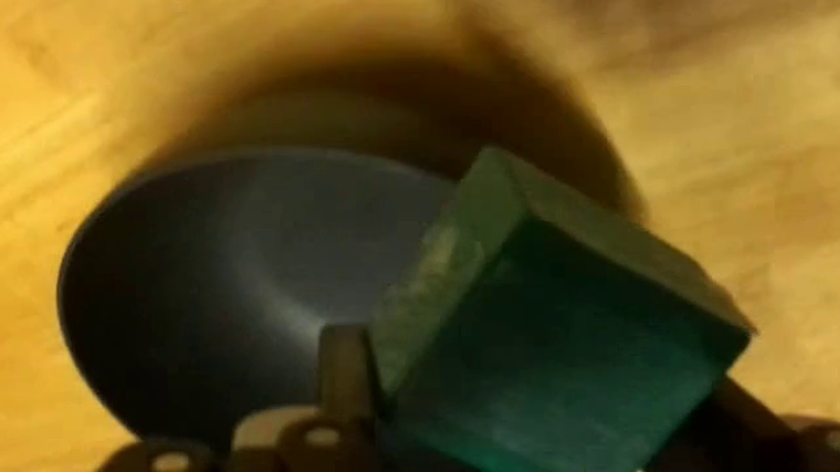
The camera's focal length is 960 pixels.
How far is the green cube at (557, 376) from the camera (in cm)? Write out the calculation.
Physical size ~ 4.8 cm
Endpoints: (403, 278), (665, 444)
Size in pixels = sqrt((665 - 403)**2 + (444 - 278)**2) = 310 px
Depth = focal length * physical size / size in pixels = 960 * 4.8 / 310 = 14.9 cm
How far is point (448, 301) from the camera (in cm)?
14.1
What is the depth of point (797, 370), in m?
0.33
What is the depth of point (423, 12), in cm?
26.6
